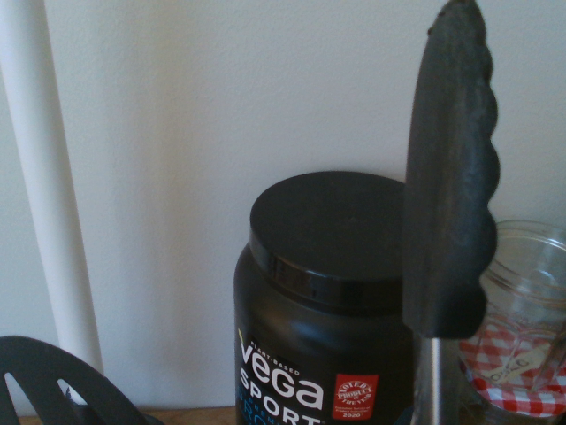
The point at x=106, y=328 closer than 81 centimeters to the lens? Reply YES or NO. Answer: YES
Distance of the point at x=549, y=333 from the lens? Round it. Answer: 35 centimeters
Please give distance of the point at x=297, y=161 from the point at x=106, y=328. Round it. Answer: 20 centimeters
